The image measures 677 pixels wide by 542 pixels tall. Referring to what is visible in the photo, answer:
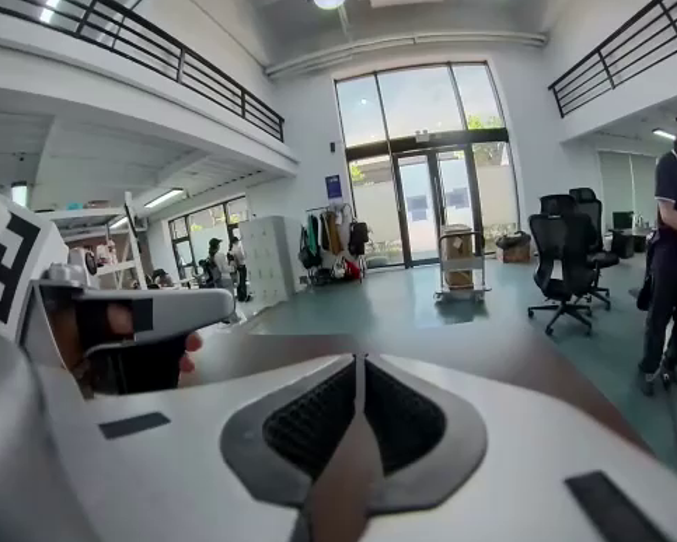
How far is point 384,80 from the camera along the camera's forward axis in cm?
348.9

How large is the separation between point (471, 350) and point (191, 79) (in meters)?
3.798

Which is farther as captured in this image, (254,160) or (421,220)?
(421,220)

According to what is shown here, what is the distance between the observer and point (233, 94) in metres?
2.442

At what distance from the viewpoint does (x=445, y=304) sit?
8.157ft

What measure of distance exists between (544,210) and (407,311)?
6.039 feet

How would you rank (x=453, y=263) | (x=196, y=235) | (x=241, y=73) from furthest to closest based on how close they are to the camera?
(x=196, y=235)
(x=241, y=73)
(x=453, y=263)

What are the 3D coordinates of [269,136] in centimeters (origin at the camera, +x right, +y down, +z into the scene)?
(-116.2, -216.9, 299.8)

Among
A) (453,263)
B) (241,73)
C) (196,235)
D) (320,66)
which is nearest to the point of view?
(453,263)

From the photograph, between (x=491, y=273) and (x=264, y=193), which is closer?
(x=491, y=273)

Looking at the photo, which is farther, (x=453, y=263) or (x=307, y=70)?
(x=307, y=70)

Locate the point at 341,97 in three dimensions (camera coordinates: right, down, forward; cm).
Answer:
(-0.1, -380.3, 377.2)

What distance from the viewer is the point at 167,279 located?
14.767 ft

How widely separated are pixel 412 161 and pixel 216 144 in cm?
353.5

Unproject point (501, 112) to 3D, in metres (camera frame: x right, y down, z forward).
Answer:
(3.473, -3.364, 3.049)

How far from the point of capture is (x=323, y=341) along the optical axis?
738 millimetres

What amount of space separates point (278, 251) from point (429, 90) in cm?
473.0

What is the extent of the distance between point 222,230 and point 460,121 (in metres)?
6.176

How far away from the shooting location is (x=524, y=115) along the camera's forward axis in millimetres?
2705

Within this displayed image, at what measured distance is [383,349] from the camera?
617 mm

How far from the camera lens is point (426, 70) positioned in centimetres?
321.9

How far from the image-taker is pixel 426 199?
395.1 centimetres

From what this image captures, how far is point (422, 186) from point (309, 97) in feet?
10.300
